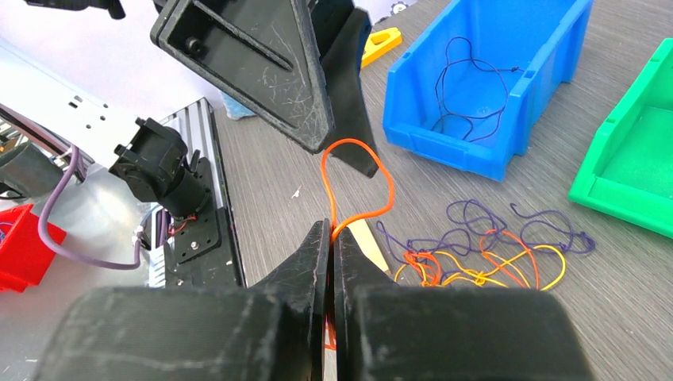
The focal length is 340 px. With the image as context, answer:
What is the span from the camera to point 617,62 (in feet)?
1.427

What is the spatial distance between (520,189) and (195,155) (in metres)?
0.505

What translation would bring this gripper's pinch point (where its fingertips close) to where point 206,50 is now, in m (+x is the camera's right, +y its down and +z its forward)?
(-0.055, -0.079, 0.000)

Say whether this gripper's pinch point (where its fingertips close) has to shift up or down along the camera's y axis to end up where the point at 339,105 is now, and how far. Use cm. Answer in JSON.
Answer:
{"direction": "up", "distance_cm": 7.6}

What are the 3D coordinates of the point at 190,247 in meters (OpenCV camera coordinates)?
(-0.208, 0.078, 0.481)

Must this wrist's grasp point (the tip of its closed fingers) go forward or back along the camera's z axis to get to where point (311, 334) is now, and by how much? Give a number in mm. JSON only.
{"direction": "back", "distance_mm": 95}

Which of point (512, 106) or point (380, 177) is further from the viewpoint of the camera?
point (380, 177)

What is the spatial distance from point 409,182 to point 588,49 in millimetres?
312

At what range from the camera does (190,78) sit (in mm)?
716

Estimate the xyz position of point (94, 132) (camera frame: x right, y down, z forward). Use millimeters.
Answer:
(-282, -69, 391)

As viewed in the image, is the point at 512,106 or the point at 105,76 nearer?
the point at 512,106

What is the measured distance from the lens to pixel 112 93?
0.676 m

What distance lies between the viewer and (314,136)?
5.48 inches

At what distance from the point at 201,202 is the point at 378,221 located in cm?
27.4

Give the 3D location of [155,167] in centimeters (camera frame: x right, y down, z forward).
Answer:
(-22.8, -3.0, 42.4)

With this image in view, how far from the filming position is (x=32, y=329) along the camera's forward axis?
0.503 metres

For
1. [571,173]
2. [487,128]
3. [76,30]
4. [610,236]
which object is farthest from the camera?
[76,30]

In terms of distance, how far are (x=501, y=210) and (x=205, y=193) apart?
1.346 feet

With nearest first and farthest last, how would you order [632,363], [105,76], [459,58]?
[632,363] < [459,58] < [105,76]

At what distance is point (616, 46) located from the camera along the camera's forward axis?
451 millimetres

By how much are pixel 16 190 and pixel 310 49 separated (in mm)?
878

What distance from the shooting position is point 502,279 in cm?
32.9

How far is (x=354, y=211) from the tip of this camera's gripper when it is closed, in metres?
0.287

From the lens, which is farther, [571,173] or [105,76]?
[105,76]

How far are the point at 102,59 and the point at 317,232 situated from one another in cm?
71.0

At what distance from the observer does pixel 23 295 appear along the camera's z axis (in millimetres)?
555

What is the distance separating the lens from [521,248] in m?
0.340
